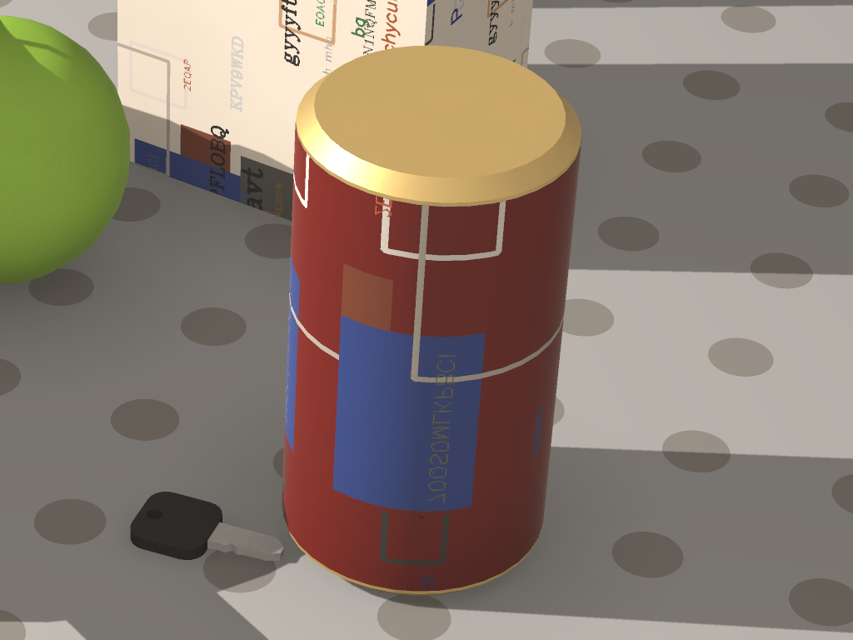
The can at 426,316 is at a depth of 27 inches.
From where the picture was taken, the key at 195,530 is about 30 inches away.
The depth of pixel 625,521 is 30 inches.
